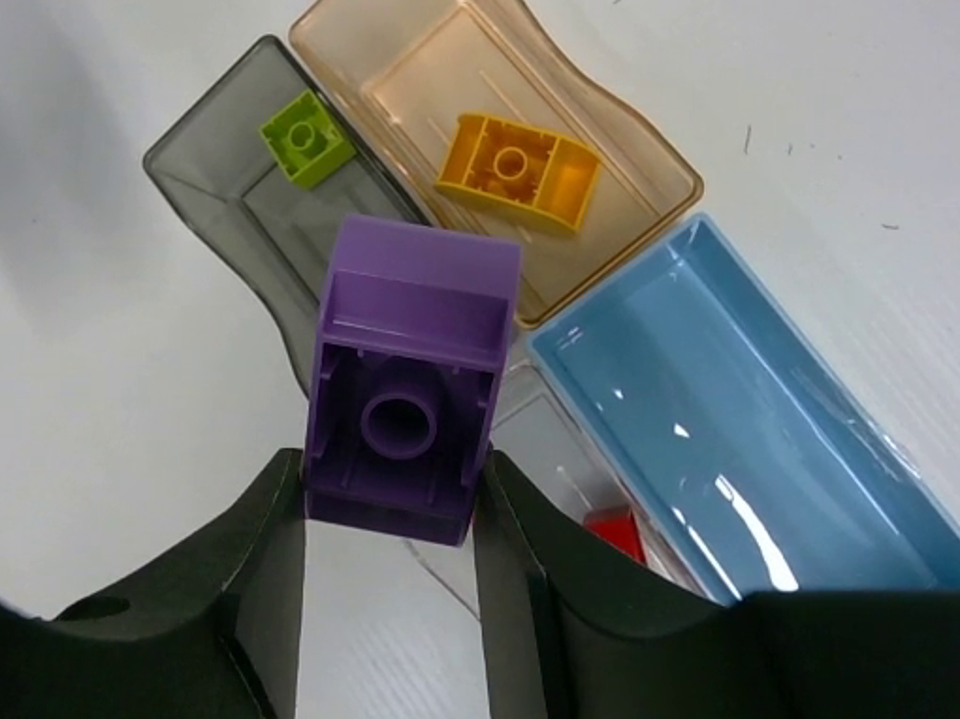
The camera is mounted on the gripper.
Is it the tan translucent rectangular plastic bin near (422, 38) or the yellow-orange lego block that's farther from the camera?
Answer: The tan translucent rectangular plastic bin is the farther one.
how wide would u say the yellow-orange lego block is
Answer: About 1.4 inches.
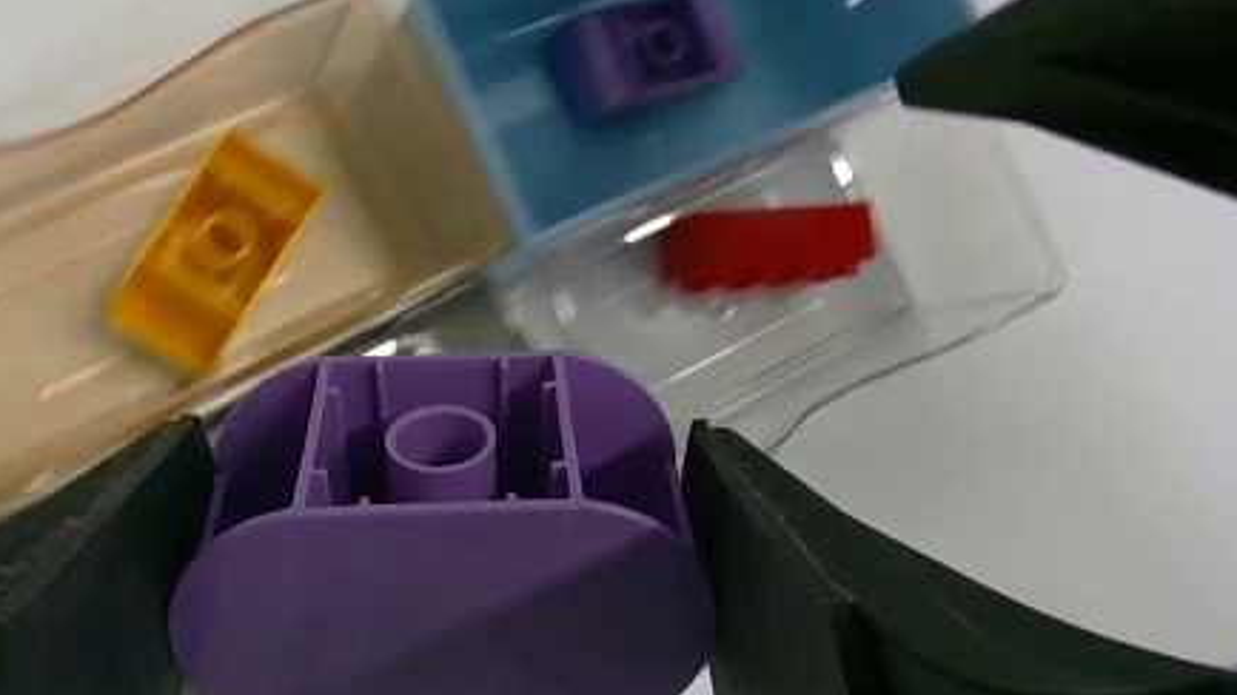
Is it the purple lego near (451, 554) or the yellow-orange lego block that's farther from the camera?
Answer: The yellow-orange lego block is the farther one.
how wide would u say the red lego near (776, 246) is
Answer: About 1.0 inches.
